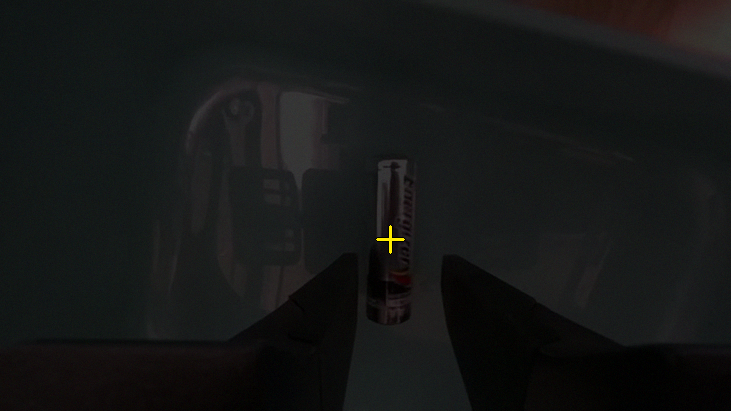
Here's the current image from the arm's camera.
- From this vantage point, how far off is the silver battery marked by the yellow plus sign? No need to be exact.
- 4in
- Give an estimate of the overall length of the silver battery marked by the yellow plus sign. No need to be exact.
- 2in
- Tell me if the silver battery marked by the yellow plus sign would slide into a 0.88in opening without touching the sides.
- Yes
